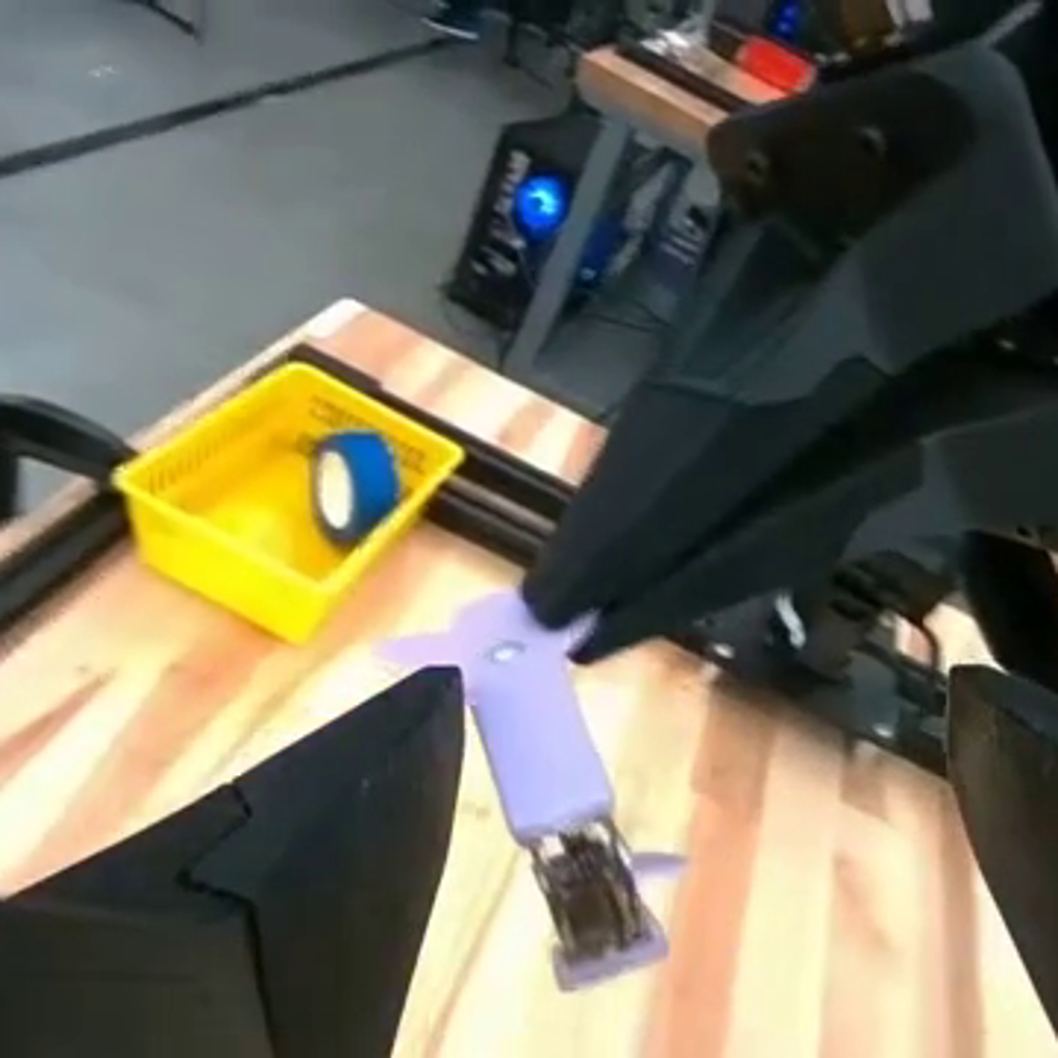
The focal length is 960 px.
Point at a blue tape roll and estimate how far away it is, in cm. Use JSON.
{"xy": [354, 483], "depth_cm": 50.5}
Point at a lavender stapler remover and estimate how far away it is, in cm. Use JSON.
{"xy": [539, 733], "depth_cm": 10.3}
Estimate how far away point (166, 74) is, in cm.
288.7
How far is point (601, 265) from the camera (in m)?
2.317
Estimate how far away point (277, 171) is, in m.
2.669
